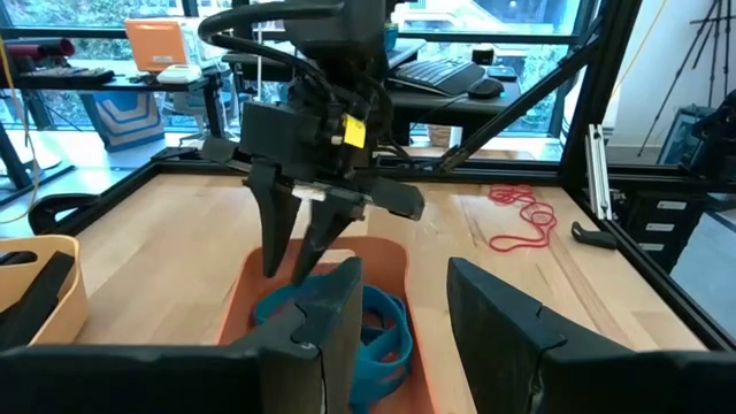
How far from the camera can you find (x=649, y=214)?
63.0 centimetres

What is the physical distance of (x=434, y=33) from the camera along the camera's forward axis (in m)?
3.10

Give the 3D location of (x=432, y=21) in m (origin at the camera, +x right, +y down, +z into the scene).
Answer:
(0.518, -1.598, 3.121)

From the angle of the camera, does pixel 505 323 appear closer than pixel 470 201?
Yes

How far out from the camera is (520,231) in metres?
0.51

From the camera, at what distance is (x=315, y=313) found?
0.229ft

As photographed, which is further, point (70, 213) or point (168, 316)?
point (70, 213)

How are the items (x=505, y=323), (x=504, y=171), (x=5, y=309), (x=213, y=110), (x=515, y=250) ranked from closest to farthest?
1. (x=505, y=323)
2. (x=5, y=309)
3. (x=515, y=250)
4. (x=504, y=171)
5. (x=213, y=110)

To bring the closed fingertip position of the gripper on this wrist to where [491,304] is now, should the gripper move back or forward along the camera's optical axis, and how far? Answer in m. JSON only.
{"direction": "back", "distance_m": 0.034}

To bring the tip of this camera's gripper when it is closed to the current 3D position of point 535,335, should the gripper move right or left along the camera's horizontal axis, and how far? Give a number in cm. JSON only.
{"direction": "right", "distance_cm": 1.8}

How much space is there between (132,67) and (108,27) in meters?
1.52

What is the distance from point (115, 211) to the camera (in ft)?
1.76

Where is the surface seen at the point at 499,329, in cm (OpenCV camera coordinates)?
(2.5, 2.3, 7.2)

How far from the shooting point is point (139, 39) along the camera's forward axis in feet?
5.98

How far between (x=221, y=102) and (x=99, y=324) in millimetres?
2035

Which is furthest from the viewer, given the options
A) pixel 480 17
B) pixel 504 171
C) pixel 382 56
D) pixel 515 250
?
pixel 480 17

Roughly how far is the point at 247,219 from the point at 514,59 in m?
3.31

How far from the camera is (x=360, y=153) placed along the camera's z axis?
0.899 ft

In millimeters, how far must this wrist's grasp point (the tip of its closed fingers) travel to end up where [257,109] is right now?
163

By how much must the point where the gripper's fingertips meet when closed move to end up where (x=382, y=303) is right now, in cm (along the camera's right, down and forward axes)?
(-0.1, 5.7, 19.8)

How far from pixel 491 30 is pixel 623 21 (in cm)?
299.1

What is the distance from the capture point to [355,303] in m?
0.09

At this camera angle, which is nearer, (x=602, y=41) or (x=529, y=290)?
(x=529, y=290)

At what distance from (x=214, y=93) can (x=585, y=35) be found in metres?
1.94

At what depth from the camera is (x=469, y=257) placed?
458mm

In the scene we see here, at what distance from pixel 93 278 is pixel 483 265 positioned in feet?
1.46

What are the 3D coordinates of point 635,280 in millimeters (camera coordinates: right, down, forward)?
(303, 80, 424)
